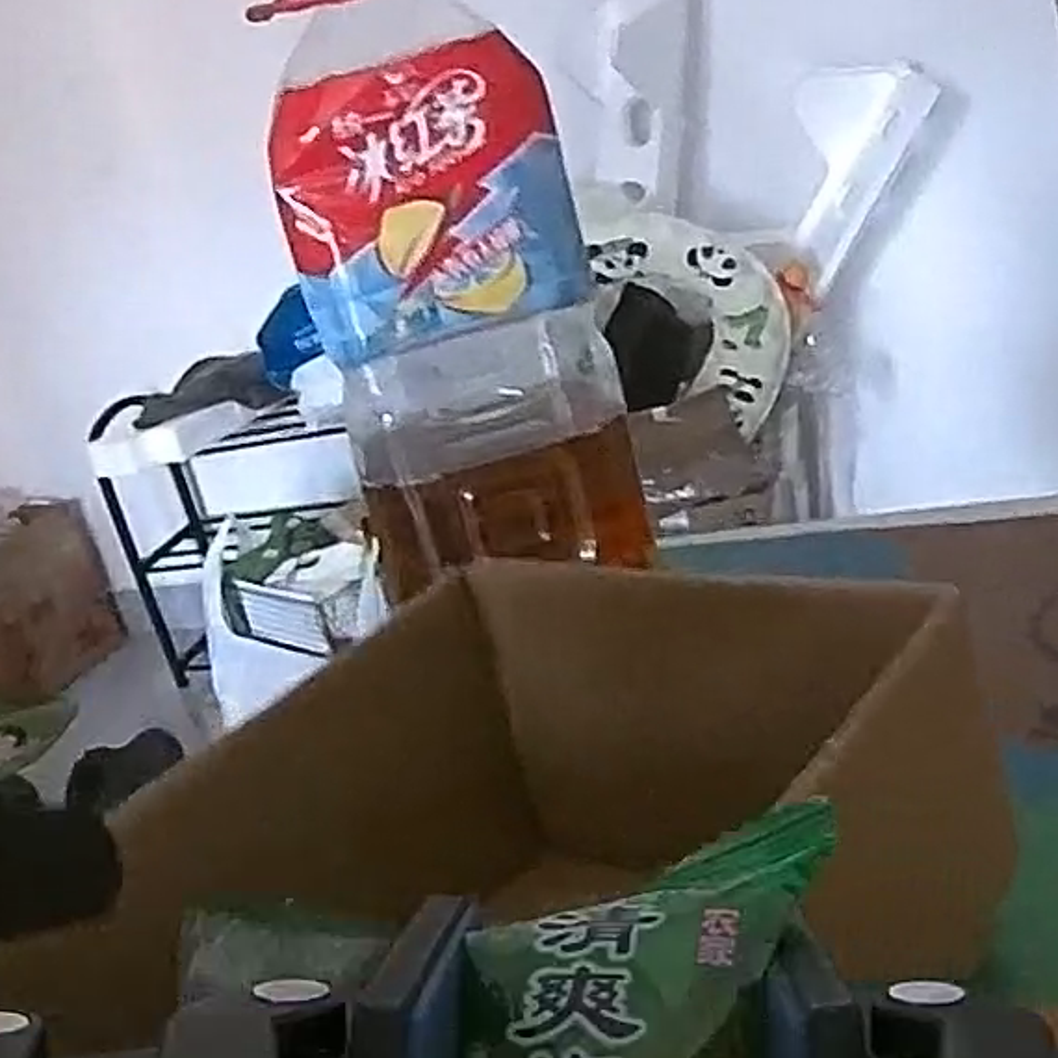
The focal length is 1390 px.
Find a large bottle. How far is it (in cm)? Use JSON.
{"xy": [418, 167], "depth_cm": 47.3}
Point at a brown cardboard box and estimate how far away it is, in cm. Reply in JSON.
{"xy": [531, 737], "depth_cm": 40.6}
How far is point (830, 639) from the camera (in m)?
0.327
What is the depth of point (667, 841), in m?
0.390
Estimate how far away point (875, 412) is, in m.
2.058
